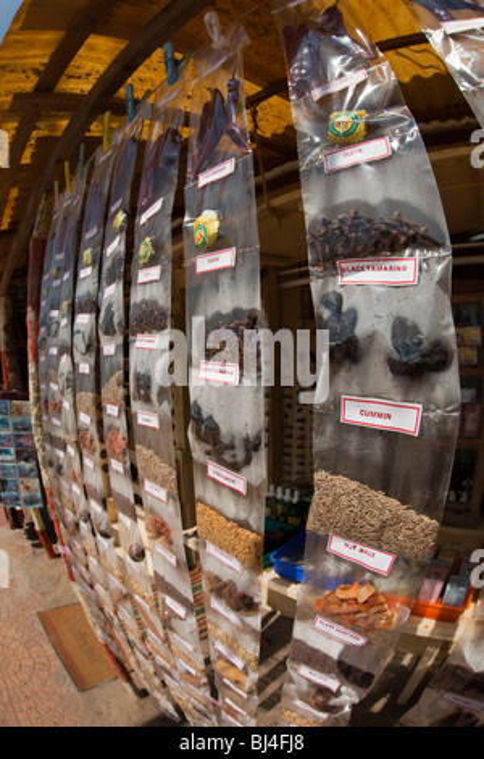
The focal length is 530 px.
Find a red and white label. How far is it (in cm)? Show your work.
Location: (381, 414)
Edges: (341, 407), (420, 420)
Size in pixels = sqrt((420 - 341)^2 + (420 - 407)^2) = 80 px
Actual size: about 5.9 cm
Distance = focal length * actual size / size in pixels = 530 * 5.9 / 80 = 39.1 cm
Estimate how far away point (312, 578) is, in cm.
44.8
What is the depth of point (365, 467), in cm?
40.5
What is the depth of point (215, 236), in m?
0.472
